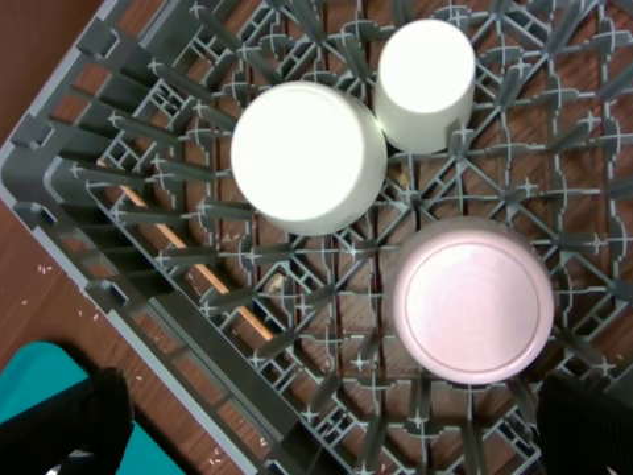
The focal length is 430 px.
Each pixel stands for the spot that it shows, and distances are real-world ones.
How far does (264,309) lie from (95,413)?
1.017ft

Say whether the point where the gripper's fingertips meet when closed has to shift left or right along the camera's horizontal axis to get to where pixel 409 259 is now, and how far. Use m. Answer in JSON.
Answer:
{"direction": "right", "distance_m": 0.058}

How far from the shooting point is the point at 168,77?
34.8cm

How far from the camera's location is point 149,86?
42.4cm

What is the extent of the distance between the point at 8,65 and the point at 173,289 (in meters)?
0.30

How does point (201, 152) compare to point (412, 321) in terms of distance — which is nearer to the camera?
point (412, 321)

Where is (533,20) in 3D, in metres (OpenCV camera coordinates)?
(0.171, -0.171, 0.327)

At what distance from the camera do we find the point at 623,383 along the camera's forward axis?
0.31 meters

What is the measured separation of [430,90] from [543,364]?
24.0 cm

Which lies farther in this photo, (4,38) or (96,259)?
(4,38)

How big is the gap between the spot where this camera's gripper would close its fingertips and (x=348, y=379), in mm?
291

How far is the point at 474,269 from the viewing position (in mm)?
267

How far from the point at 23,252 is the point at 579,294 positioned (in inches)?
21.81

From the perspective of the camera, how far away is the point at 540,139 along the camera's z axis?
1.123ft

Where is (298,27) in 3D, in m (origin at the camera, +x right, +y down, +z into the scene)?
(-0.016, -0.193, 0.390)

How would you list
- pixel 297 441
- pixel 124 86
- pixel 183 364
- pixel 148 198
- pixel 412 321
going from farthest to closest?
pixel 148 198 → pixel 124 86 → pixel 297 441 → pixel 183 364 → pixel 412 321

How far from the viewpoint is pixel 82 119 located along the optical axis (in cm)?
39.1

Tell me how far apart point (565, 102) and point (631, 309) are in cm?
17.0

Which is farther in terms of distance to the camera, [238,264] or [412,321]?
[238,264]

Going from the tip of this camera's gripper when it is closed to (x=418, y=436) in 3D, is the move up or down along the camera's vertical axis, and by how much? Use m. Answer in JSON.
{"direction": "down", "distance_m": 0.133}

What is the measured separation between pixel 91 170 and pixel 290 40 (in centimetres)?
20.4

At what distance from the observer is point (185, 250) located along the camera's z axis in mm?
373

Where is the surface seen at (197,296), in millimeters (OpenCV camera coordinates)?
(-114, 56, 415)

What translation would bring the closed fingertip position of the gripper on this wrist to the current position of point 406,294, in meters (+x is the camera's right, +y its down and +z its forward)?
(0.056, 0.003, 0.184)

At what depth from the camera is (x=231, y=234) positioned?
41.4 cm

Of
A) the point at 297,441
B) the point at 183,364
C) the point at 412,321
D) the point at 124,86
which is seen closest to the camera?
the point at 412,321

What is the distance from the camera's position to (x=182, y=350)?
13.51 inches
